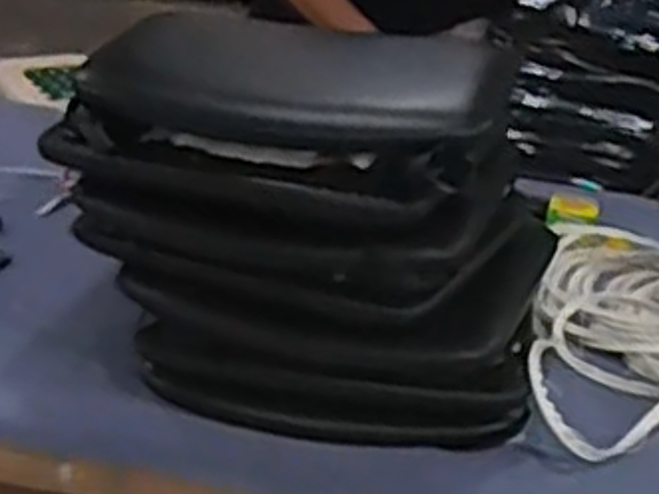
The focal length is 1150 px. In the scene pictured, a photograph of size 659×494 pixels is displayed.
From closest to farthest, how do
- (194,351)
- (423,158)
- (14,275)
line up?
1. (423,158)
2. (194,351)
3. (14,275)

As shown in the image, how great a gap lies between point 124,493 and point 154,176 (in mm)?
400

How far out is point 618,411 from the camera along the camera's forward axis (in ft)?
4.31

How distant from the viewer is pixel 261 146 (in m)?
1.13

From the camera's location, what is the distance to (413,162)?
42.84 inches

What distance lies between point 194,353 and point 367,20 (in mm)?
649

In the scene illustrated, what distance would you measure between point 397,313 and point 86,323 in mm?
357

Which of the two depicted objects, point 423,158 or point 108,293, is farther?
point 108,293

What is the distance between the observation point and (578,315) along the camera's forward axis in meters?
1.51

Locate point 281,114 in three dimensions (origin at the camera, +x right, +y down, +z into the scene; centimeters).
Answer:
(-4.7, -13.1, 113.1)

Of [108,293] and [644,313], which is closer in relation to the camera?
[108,293]

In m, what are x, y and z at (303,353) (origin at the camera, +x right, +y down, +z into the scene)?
(-0.027, 0.112, 1.215)

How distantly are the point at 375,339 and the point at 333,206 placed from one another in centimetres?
16.3

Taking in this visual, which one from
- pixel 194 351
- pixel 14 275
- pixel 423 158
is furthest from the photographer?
pixel 14 275

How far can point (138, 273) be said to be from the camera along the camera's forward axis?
1.21m

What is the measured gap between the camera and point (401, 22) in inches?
64.83

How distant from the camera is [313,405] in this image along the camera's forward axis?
124.7cm

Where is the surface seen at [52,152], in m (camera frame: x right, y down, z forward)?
(-0.294, -0.100, 1.211)

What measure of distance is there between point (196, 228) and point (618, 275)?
27.90 inches

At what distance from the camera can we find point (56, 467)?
1.32 m

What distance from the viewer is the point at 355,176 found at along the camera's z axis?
1107 millimetres

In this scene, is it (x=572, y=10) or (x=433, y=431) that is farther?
(x=572, y=10)

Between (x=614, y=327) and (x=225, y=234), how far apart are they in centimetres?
59.2
